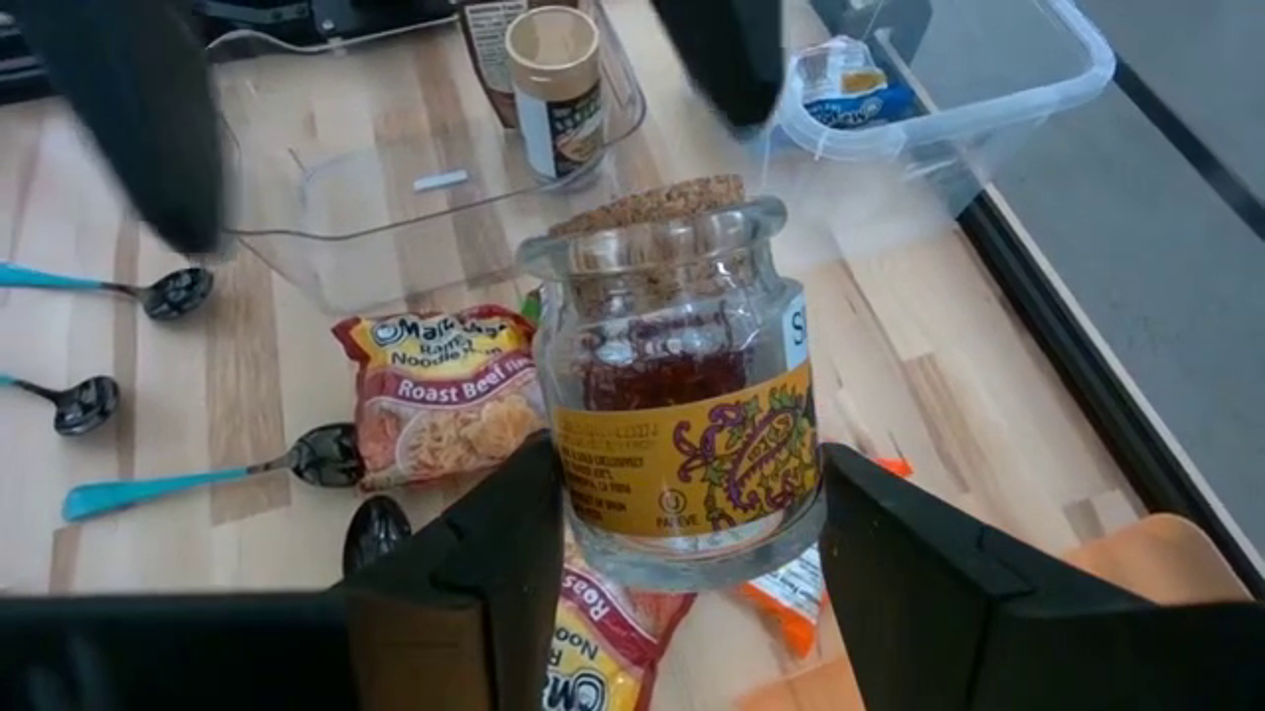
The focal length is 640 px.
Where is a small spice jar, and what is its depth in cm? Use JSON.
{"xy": [674, 372], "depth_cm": 8.3}
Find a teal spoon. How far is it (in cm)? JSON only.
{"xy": [323, 457], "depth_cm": 37.5}
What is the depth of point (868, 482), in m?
0.087
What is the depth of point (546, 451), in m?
0.099
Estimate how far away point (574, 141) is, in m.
0.442
